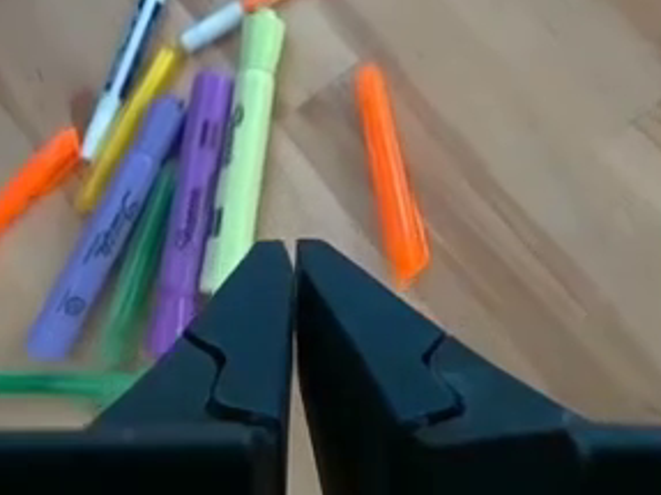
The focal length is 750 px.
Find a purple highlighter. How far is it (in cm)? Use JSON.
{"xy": [111, 222], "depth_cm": 30.8}
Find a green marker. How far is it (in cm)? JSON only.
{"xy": [143, 254], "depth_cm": 30.8}
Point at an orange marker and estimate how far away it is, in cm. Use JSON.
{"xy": [404, 231], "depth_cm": 28.2}
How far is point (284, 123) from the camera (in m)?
0.316
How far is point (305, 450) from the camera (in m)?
0.276
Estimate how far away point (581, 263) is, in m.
0.270
